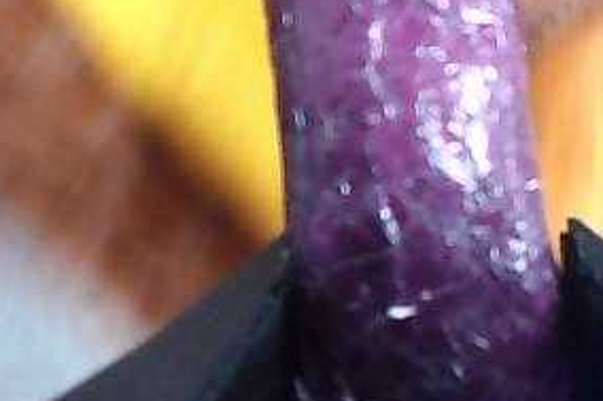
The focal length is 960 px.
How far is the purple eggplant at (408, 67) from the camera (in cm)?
10.9
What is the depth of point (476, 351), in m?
0.101
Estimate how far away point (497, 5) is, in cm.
10.9
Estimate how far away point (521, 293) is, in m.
0.104
